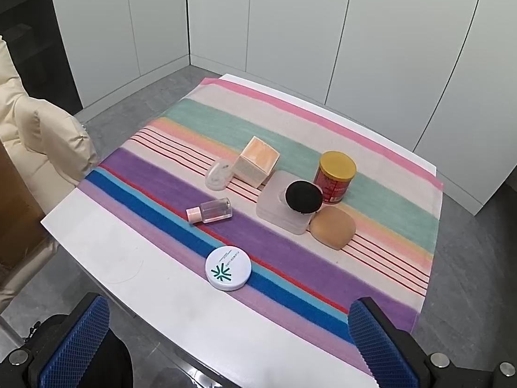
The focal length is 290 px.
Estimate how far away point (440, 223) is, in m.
0.95
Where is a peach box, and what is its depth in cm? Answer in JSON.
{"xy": [256, 162], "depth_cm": 40.4}
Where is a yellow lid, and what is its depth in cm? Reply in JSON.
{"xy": [334, 177], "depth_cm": 37.8}
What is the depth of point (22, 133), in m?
0.53
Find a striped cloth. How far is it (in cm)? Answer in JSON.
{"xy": [380, 196], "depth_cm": 43.6}
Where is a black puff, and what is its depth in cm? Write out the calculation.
Pixel: (303, 198)
Opposite edges: (285, 190), (321, 204)
Size in the image = sqrt((321 - 285)^2 + (204 - 190)^2) = 39 px
True size ≈ 5.3 cm
Depth = focal length * true size / size in the image = 290 * 5.3 / 39 = 39.4 cm
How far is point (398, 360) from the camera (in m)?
0.07
